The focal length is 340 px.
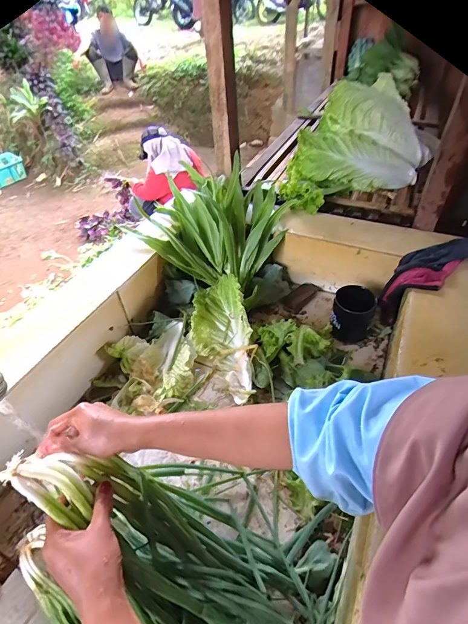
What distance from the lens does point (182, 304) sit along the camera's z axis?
2.553 ft

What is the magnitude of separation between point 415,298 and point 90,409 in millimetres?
531

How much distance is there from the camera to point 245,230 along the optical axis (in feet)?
2.474

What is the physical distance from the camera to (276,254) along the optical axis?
79.1 centimetres

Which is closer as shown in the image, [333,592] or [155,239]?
[333,592]

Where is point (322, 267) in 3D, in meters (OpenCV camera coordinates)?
(0.198, -0.100, 0.756)

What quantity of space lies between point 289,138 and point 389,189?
0.408 metres

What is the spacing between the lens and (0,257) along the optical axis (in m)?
2.220

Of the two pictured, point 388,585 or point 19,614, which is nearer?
point 388,585

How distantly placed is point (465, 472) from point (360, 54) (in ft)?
4.969

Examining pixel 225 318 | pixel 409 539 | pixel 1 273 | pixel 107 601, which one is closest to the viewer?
pixel 409 539

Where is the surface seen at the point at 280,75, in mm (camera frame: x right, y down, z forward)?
(315, -1613, 2300)

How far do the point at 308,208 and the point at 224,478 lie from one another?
55.8cm

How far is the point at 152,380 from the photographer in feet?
2.103

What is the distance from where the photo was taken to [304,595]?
0.404 metres

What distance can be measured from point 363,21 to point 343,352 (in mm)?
1253

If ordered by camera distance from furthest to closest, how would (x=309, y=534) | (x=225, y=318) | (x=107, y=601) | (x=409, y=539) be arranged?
1. (x=225, y=318)
2. (x=309, y=534)
3. (x=107, y=601)
4. (x=409, y=539)

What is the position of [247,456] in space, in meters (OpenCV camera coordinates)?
(0.015, 0.165, 0.385)

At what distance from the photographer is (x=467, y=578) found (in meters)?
0.186

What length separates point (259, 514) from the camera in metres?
0.480

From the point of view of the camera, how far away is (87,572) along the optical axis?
0.311 meters

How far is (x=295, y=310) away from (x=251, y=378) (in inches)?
8.75

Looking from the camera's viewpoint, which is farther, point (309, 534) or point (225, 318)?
point (225, 318)
